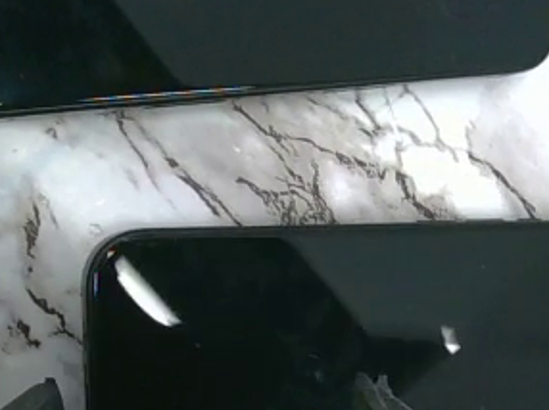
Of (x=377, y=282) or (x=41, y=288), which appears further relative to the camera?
(x=377, y=282)

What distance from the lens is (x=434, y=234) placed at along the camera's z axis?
18.1 cm

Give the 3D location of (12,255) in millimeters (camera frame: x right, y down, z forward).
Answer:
(-53, 10, 149)

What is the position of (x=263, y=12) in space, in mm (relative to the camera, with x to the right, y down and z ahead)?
(-2, -40, 163)

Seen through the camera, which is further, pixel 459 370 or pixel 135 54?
pixel 459 370

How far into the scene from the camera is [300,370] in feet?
0.549

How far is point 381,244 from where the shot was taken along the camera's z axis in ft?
0.577

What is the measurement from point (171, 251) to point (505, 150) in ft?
0.313

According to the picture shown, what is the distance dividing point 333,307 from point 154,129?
5.6 centimetres

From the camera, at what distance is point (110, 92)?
150 mm

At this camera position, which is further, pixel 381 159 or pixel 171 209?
pixel 381 159

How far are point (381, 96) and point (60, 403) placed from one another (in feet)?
0.335

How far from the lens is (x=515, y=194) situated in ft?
0.662

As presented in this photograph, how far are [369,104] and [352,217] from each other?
0.027 m

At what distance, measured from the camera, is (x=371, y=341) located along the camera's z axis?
17.5 cm

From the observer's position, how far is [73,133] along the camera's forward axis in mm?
154

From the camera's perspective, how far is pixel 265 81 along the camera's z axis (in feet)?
0.537

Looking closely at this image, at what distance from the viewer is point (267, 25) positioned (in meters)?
0.164

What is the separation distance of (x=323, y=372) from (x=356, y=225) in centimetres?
3.5

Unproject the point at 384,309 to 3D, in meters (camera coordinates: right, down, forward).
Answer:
(0.026, 0.025, 0.176)

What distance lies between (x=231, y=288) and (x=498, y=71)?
0.084m
